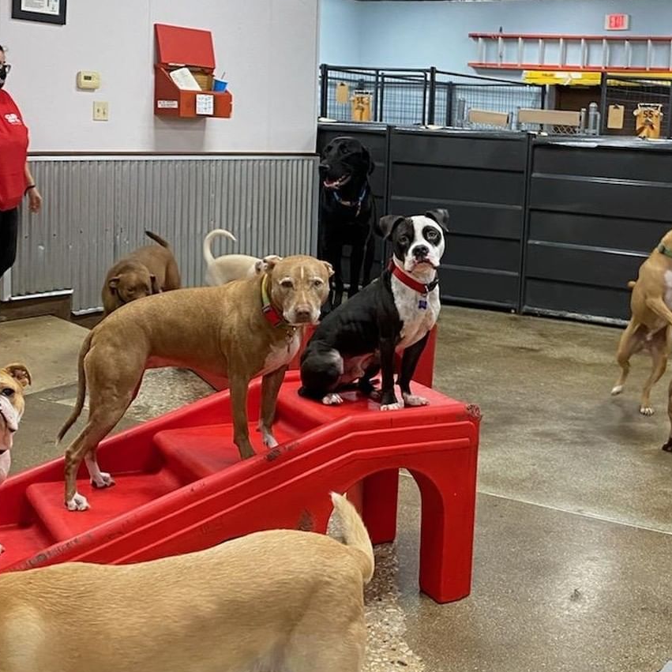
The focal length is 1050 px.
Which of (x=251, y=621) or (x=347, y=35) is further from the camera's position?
(x=347, y=35)

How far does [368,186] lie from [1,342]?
10.1 ft

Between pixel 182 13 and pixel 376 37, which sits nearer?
pixel 182 13

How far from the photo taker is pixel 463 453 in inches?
135

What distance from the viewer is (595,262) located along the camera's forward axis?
8.25 meters

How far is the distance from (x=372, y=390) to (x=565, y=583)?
937mm

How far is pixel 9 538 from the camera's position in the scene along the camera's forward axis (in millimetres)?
3185

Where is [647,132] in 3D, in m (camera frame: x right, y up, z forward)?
(2.96, 1.93, 9.81)

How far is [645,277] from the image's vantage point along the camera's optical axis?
234 inches

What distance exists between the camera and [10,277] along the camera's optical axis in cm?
669

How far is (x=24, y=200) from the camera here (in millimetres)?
6721

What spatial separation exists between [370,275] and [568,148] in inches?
75.0

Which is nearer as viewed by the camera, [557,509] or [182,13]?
[557,509]

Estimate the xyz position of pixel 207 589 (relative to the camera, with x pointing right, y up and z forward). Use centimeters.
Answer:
(-25, -49, 204)

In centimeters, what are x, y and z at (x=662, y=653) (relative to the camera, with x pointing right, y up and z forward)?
(98, -95, 315)

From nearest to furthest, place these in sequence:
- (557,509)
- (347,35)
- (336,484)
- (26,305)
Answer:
1. (336,484)
2. (557,509)
3. (26,305)
4. (347,35)

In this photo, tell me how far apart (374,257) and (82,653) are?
7256 mm

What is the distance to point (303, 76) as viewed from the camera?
8800 millimetres

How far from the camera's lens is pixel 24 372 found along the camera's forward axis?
2859mm

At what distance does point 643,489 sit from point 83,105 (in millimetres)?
4494

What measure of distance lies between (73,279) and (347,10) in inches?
481

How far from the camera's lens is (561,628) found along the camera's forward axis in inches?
130

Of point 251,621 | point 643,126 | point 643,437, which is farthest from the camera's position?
point 643,126
